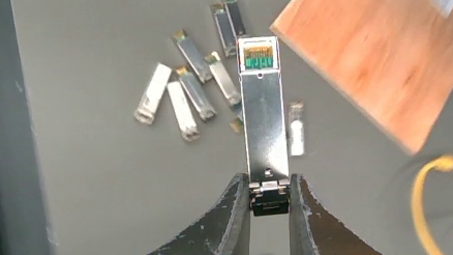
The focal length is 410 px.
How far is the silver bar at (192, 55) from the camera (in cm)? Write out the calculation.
Real size ≈ 5.5 cm
Endpoints: (177, 31), (208, 80)
Size in pixels = √((208 − 177)² + (80 − 31)²) = 58 px
Depth = focal length × real size / size in pixels = 410 × 5.5 / 58 = 38.9 cm
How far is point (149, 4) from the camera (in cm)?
38.0
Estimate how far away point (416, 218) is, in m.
0.470
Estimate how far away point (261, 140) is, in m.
0.133
